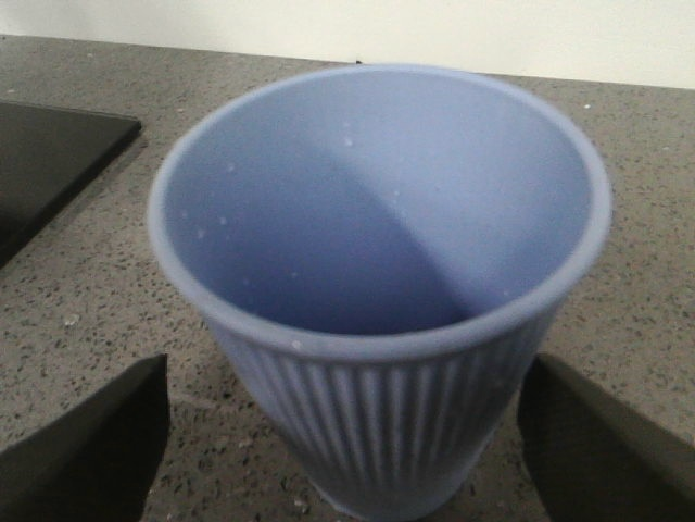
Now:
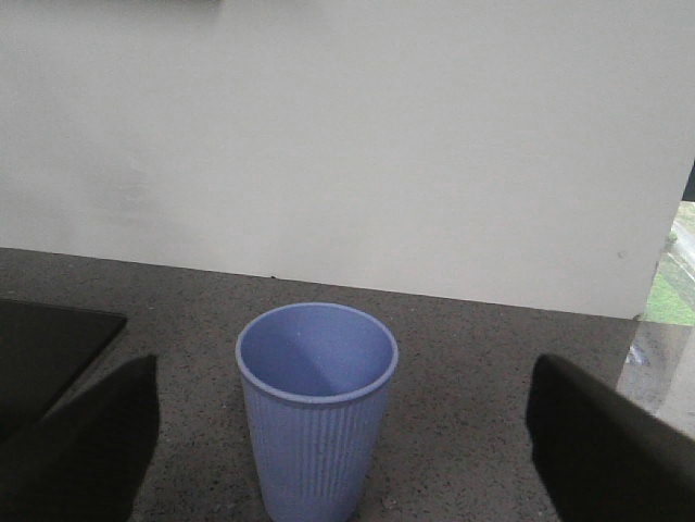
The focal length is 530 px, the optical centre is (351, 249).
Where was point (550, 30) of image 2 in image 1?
out of view
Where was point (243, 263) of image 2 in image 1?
[315, 42]
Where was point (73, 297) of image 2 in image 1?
[83, 96]
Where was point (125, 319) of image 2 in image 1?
[138, 124]
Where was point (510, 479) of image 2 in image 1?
out of view
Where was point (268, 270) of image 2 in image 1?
[352, 50]
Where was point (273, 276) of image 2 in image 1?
[358, 61]
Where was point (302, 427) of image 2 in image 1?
[308, 401]
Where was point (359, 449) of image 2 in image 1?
[480, 431]
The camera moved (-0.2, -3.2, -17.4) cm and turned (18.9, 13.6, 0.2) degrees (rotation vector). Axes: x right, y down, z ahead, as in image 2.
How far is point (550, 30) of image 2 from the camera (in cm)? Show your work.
Same point in image 1: out of view, so can't triangulate
Depth ≈ 43.1 cm
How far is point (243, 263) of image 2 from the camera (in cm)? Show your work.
Same point in image 1: (315, 42)
Lens distortion: small
Corrected for the turn = (315, 42) rotated by (-18.9, -13.6, -0.2) degrees = (190, 223)
Parallax in x = 190 - 243 = -53 px
Pixels from centre = 190 - 351 = -161 px
Depth = (focal length * move right - pixels from centre * move ahead) / parallax = (530 * (-0.2) - (-161) * (-17.4)) / (-53) = (-106 - 2801.4) / (-53) = -2907.4 / (-53) = 54.9 cm
